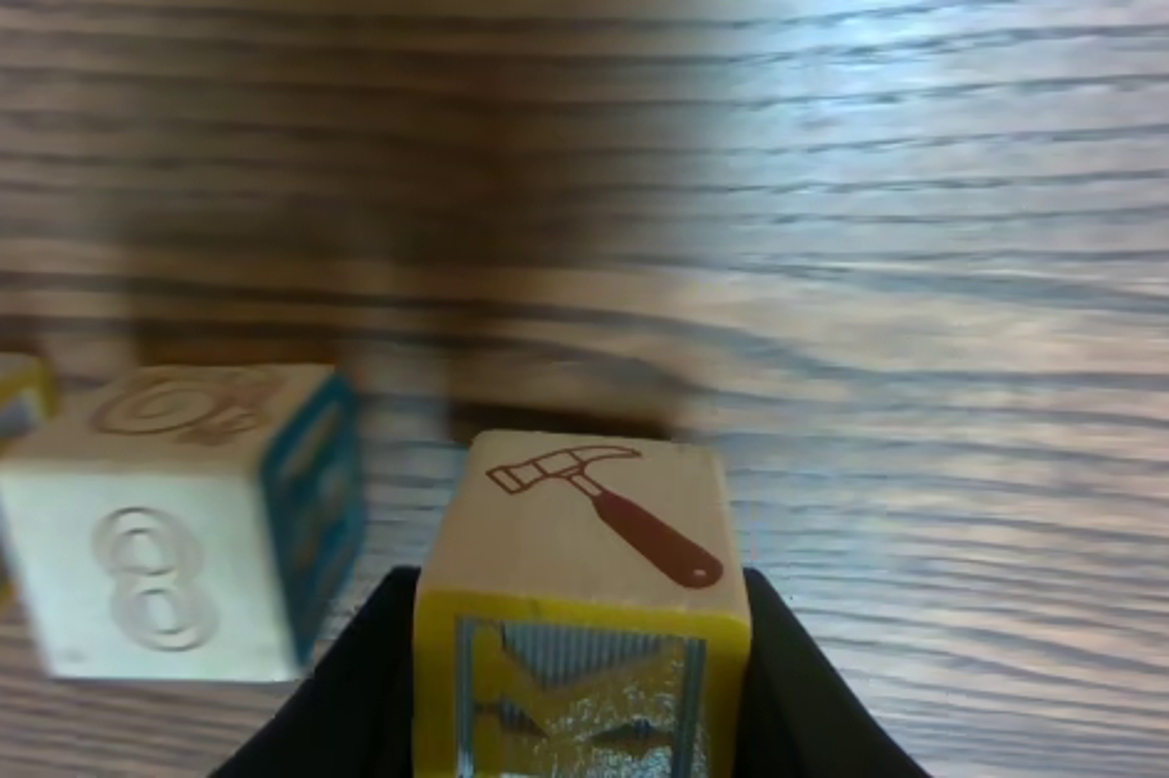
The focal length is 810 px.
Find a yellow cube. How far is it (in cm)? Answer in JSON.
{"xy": [583, 608], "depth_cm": 7.3}
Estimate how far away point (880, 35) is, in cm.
9.3
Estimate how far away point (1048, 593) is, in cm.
11.7
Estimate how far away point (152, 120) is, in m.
0.10
